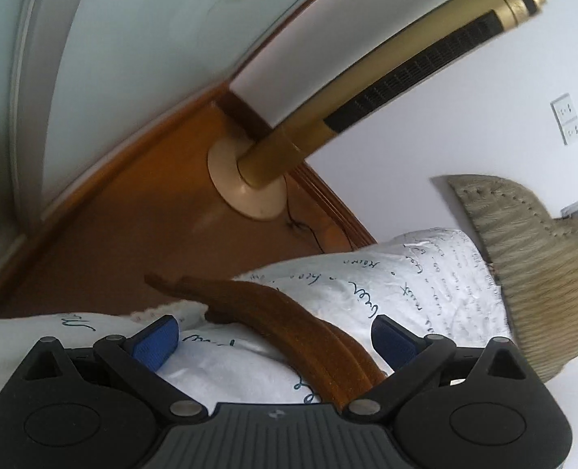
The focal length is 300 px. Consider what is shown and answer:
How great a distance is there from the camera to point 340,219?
1227 millimetres

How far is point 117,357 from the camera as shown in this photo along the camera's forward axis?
0.243 ft

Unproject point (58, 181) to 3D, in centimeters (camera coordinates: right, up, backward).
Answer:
(-38.9, 9.4, -39.8)

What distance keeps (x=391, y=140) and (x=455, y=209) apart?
0.36 metres

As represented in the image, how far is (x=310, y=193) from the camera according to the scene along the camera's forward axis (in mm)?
1194

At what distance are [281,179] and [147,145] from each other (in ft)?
1.73

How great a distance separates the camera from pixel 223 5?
38.6 cm

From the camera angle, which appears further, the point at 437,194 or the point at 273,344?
the point at 437,194

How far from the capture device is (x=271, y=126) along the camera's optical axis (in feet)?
3.43

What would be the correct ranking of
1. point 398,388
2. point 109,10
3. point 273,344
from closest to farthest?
point 398,388, point 273,344, point 109,10

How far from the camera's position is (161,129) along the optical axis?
704 millimetres

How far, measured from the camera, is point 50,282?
499mm

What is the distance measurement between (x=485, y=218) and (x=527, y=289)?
0.51 meters

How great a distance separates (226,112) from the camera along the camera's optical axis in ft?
3.41

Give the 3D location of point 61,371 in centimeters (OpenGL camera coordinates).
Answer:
(-6.5, -3.9, -6.1)

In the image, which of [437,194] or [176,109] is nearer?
[176,109]

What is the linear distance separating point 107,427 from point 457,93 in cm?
100.8
